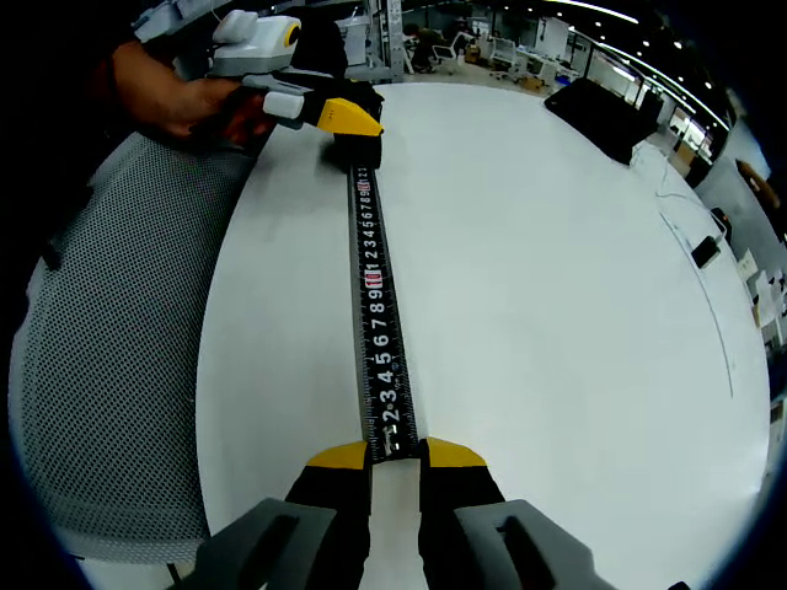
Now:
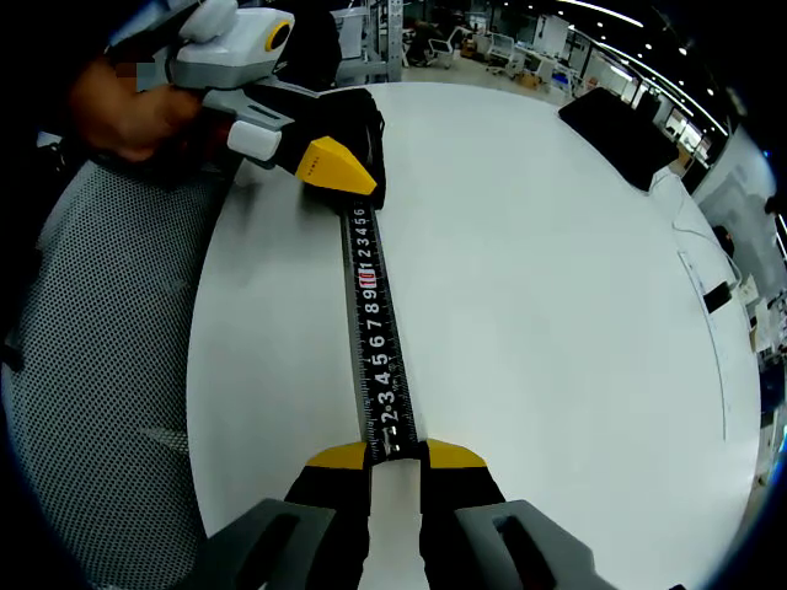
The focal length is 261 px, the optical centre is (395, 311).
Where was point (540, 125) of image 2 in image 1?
[529, 116]
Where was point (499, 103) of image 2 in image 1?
[490, 98]
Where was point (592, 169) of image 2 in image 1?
[573, 146]
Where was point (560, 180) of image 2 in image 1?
[538, 153]
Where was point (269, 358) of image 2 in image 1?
[284, 273]
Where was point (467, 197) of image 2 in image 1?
[452, 163]
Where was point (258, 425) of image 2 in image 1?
[267, 326]
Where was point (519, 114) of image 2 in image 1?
[507, 106]
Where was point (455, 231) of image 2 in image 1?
[440, 185]
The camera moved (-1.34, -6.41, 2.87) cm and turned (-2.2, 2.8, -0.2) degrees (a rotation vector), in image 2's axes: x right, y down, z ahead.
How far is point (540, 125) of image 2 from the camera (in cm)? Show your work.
In image 1: (529, 116)
Lens distortion: too large to triangulate
Depth ≈ 28.8 cm
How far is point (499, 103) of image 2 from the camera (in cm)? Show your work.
In image 1: (490, 98)
Lens distortion: too large to triangulate
Depth ≈ 31.4 cm
